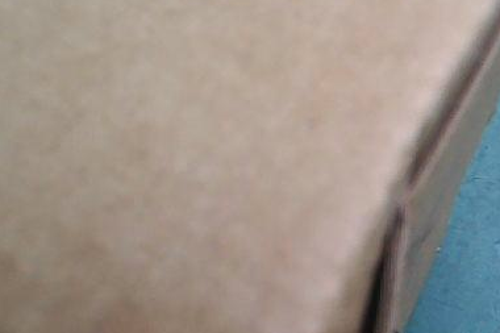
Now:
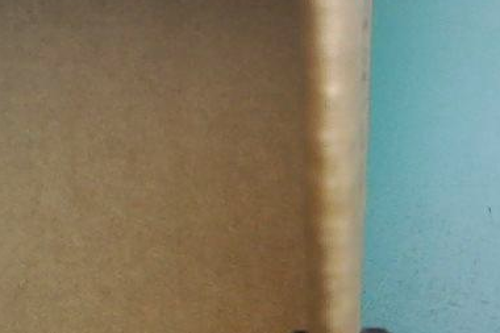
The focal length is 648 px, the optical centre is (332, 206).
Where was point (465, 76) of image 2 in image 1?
out of view
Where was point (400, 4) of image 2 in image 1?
out of view
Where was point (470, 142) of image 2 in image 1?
out of view
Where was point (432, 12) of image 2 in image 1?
out of view
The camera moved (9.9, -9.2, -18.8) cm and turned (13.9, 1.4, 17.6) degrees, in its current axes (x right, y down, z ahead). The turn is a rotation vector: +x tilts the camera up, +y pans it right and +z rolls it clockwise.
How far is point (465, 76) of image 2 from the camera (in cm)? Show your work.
Same point in image 1: out of view, so can't triangulate
Depth by eye ≈ 52.7 cm
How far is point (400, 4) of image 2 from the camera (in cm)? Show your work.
Same point in image 1: out of view, so can't triangulate
Depth by eye ≈ 57.1 cm
